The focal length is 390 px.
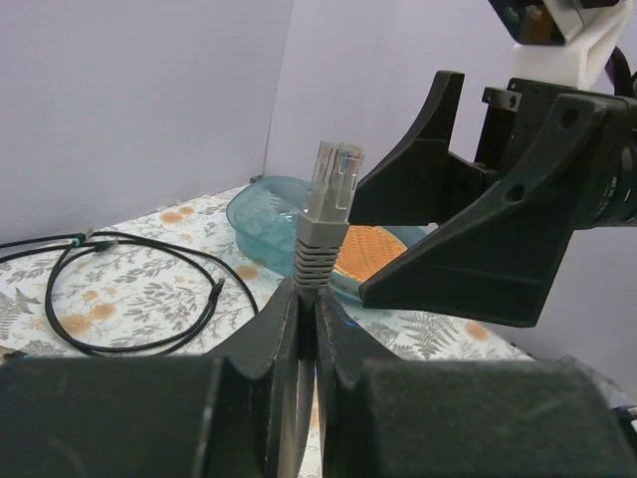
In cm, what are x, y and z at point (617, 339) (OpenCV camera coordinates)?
(49.2, 15.4, 61.8)

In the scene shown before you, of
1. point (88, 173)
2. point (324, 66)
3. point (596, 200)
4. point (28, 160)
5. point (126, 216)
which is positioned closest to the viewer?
point (596, 200)

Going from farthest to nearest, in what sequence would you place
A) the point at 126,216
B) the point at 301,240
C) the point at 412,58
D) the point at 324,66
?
1. the point at 324,66
2. the point at 126,216
3. the point at 412,58
4. the point at 301,240

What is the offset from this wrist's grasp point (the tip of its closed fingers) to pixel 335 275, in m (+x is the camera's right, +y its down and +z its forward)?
(0.041, 0.034, 0.470)

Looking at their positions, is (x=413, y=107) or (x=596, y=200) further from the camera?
(x=413, y=107)

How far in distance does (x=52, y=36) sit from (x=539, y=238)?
61.4 cm

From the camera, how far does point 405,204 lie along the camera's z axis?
26.4 centimetres

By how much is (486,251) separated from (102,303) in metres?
0.531

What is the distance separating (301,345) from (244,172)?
2.769ft

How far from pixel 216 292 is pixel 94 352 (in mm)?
185

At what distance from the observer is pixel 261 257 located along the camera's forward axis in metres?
0.676

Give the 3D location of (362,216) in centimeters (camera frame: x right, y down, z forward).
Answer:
(3.5, -1.8, 26.3)

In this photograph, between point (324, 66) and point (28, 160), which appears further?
point (324, 66)

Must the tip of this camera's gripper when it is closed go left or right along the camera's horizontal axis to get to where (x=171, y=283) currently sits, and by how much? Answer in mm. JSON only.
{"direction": "left", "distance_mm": 214}

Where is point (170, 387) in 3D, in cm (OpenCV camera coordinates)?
(-1.2, 1.2, 3.2)

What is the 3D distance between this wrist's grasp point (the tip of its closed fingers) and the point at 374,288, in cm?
4.4

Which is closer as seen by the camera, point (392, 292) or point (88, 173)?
point (392, 292)

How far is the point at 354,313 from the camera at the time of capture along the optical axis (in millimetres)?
644

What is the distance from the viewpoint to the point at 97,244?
629 millimetres

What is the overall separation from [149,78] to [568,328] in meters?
0.816

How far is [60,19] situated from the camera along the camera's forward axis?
501 millimetres

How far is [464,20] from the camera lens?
61.3cm

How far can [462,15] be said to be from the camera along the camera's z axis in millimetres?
612

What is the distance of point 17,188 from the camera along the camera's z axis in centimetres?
56.1

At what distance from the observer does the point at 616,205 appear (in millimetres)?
199

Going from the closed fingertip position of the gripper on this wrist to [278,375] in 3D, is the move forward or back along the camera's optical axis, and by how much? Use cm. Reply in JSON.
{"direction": "back", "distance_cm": 7.2}

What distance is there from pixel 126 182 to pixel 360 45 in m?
0.500
